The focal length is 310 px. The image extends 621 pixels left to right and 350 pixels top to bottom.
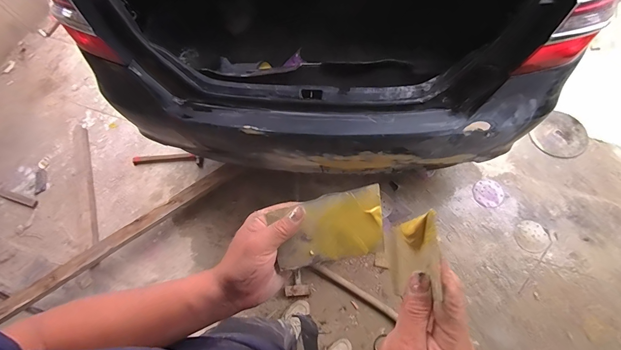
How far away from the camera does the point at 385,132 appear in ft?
3.21

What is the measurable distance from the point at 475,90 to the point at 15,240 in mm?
2285

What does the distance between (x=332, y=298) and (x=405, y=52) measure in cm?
123.5

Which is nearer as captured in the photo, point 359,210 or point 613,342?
point 359,210

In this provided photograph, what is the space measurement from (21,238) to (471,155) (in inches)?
88.15

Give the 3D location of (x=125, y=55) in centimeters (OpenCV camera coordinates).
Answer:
(-65.1, -41.9, 108.6)

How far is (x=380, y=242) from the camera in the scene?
347 millimetres

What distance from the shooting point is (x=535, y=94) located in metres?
0.92

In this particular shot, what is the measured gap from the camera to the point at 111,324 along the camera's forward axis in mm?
348

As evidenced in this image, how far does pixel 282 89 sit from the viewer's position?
1.01m

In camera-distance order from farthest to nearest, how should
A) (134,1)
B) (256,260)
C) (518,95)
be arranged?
(134,1) > (518,95) > (256,260)

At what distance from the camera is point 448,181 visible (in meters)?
1.56

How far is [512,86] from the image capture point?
0.88 meters

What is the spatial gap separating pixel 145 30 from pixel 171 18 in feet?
0.35

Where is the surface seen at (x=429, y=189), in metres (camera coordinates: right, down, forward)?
(0.598, 0.073, 1.557)

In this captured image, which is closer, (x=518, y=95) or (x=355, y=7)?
(x=518, y=95)

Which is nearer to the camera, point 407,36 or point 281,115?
point 281,115

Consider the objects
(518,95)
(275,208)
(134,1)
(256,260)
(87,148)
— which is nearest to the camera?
(256,260)

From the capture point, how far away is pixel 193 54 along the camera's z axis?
1.28 metres

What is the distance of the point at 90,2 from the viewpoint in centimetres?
84.4

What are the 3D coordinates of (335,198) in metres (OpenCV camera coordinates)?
(0.029, 0.028, 0.359)

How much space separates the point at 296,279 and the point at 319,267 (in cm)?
12.4

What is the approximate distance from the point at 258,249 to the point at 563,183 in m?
1.74
